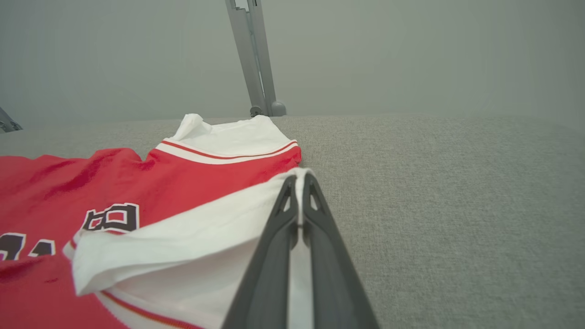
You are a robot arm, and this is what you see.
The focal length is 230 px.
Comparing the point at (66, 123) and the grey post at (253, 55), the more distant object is the point at (66, 123).
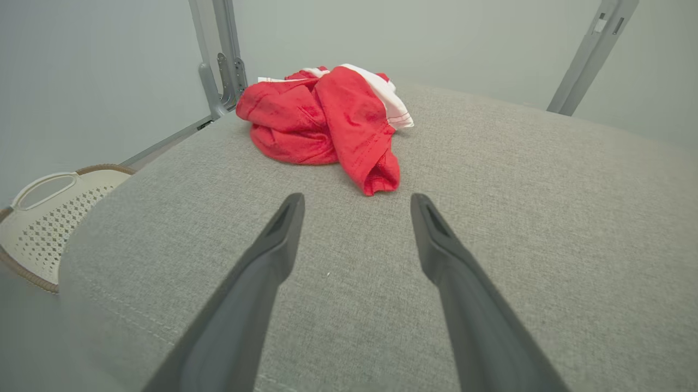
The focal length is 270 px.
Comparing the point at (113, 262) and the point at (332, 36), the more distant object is the point at (332, 36).
